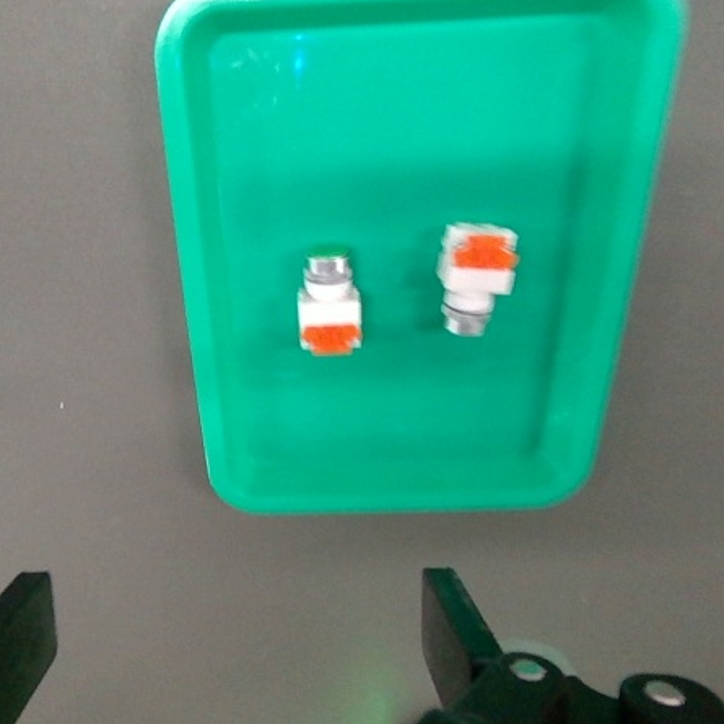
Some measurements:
What does the arm have to do, in the gripper's frame, to bring its fingertips to the green tray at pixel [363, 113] (mm)? Return JSON. Positive means right and up and forward.
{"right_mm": 57, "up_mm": 192, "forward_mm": 209}

